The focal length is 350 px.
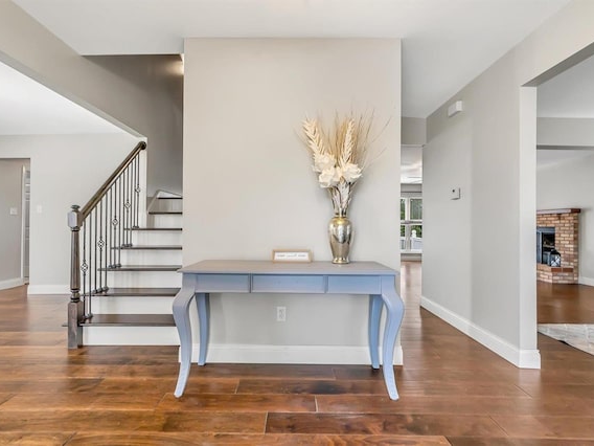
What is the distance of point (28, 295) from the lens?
199 inches

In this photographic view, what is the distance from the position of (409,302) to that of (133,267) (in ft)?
12.0

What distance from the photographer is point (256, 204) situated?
271 cm

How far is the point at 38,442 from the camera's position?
5.53 feet

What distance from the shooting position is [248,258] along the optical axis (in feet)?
8.86

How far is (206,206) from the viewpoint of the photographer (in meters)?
2.71

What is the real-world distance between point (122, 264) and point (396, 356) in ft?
9.72

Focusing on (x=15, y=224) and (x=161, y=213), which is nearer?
(x=161, y=213)

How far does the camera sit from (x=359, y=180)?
2.70 metres

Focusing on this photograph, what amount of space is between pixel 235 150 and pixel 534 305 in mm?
2547

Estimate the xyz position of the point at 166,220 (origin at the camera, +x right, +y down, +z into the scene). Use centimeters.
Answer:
(-169, -3, 455)

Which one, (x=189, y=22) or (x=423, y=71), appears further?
(x=423, y=71)

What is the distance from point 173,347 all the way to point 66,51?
2599 mm

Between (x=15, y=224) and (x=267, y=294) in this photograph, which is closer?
(x=267, y=294)

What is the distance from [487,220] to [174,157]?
4.57m

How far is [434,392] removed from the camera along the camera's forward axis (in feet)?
7.39

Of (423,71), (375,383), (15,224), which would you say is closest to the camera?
(375,383)

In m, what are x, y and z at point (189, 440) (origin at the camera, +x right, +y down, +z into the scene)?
(-0.52, 1.06, 1.72)

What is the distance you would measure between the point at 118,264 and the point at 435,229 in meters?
3.64

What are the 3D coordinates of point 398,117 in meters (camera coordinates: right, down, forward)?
(0.77, -0.80, 2.71)

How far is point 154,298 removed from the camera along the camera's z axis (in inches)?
128

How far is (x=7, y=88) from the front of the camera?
3643 millimetres

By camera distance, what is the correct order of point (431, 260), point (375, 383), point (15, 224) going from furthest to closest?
point (15, 224) > point (431, 260) > point (375, 383)
